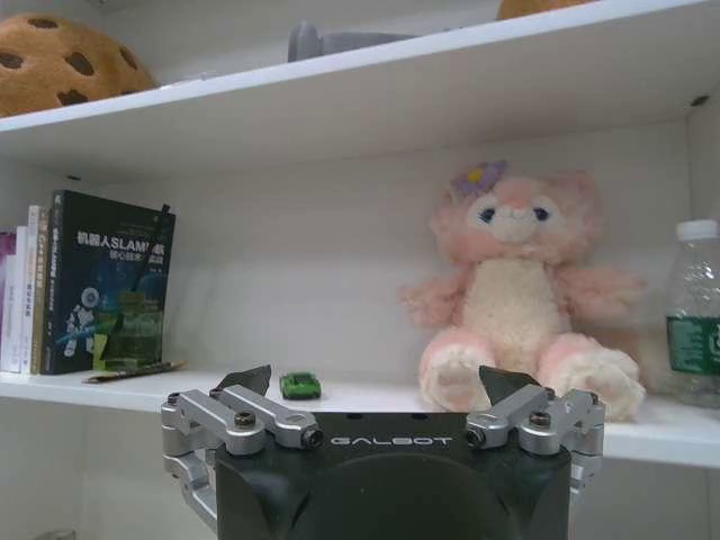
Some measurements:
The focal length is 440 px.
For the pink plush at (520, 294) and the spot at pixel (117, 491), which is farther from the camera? The spot at pixel (117, 491)
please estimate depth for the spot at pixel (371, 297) Roughly 645 millimeters
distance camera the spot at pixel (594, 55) Roughly 400 millimeters
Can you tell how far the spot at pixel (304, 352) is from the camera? Roughly 675 millimeters
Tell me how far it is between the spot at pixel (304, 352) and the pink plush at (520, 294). Roughly 347 millimeters
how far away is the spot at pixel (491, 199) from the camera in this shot Roughly 498 millimeters
